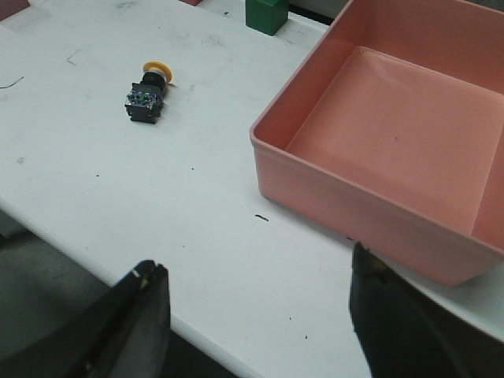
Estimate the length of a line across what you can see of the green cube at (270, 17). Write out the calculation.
True size ≈ 6.3 cm
Endpoints: (246, 17), (287, 17)
Size in the image = 287 − 246 = 41 px
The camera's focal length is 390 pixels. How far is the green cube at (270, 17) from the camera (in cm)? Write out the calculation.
Distance from the camera = focal length × true size ÷ size in the image = 390 × 6.3 ÷ 41 = 59.9 cm
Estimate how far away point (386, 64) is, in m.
0.549
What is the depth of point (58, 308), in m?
1.124
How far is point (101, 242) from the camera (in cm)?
39.8
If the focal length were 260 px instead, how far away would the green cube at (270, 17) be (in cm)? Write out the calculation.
Distance from the camera = focal length × true size ÷ size in the image = 260 × 6.3 ÷ 41 = 40.0 cm
